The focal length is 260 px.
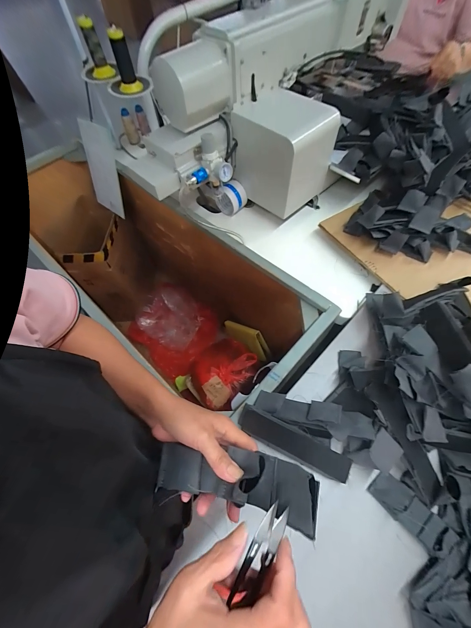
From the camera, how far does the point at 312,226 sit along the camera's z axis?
762 mm

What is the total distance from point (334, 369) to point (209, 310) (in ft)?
3.28

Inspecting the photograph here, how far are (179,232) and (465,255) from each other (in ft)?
2.98

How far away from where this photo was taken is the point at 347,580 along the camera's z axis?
1.266ft

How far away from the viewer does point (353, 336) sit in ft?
1.84

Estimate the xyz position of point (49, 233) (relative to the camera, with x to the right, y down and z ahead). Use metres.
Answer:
(-1.081, -0.468, 1.503)

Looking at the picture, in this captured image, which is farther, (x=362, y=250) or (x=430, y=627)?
(x=362, y=250)

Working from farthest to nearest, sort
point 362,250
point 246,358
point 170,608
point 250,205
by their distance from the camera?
point 246,358, point 250,205, point 362,250, point 170,608

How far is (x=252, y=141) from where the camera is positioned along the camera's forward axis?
678 mm

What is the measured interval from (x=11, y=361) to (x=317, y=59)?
3.233 feet

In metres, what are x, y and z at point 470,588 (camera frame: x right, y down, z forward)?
(0.313, 0.366, 0.344)

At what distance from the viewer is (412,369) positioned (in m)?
0.43

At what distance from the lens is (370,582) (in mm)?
381

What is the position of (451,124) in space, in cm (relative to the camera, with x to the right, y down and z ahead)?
(76.7, -67.3, 91.8)

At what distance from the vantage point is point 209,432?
0.26 m

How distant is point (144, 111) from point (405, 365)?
1.34m

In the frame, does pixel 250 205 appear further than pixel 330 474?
Yes

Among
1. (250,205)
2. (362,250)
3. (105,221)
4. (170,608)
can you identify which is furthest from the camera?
(105,221)

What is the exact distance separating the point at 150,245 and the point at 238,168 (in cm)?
78.2

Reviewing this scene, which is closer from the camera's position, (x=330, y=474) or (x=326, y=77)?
(x=330, y=474)

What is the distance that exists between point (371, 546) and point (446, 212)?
2.669ft

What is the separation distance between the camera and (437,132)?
26.74 inches

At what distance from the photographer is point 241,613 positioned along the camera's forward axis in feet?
0.56
